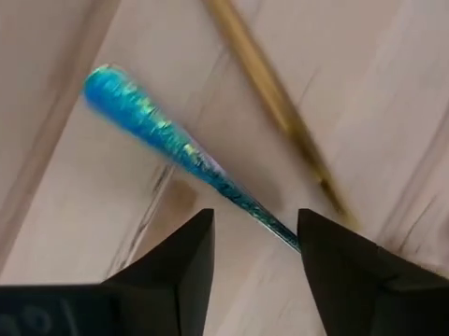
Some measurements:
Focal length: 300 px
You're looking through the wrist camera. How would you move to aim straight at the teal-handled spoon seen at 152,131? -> Left 3.9 cm and up 3.0 cm
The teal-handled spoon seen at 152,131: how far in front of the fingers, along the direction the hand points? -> 0.9 cm
